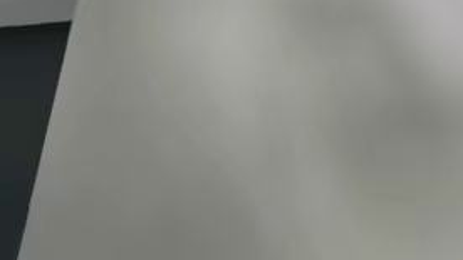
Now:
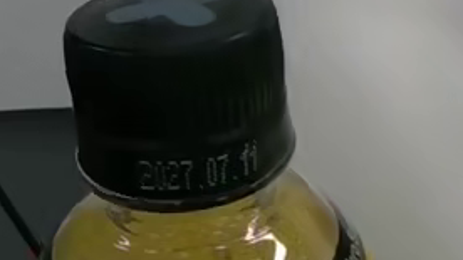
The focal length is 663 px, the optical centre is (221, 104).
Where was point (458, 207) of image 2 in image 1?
[252, 202]
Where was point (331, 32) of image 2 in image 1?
[179, 28]
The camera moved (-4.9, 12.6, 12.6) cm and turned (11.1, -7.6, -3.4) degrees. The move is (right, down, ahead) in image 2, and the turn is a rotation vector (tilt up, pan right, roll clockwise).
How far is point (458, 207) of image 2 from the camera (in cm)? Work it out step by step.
Same point in image 1: (252, 202)
Lens distortion: small
Without the rotation = (252, 202) rotated by (-11.1, 7.6, 3.4) degrees = (335, 346)
Shift in y = 346 - 207 = 139 px
Pixels from centre = 346 - 104 = 242 px
Depth = (focal length * move down - pixels from centre * move ahead) / shift = (663 * 12.6 - 242 * 12.6) / 139 = (8353.8 - 3049.2) / 139 = 5304.6 / 139 = 38.2 cm
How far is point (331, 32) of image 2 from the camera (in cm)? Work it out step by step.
Same point in image 1: (179, 28)
Lens distortion: small
Without the rotation = (179, 28) rotated by (-11.1, 7.6, 3.4) degrees = (268, 157)
Shift in y = 157 - 32 = 125 px
Pixels from centre = 157 - 104 = 53 px
Depth = (focal length * move down - pixels from centre * move ahead) / shift = (663 * 12.6 - 53 * 12.6) / 125 = (8353.8 - 667.8) / 125 = 7686 / 125 = 61.5 cm
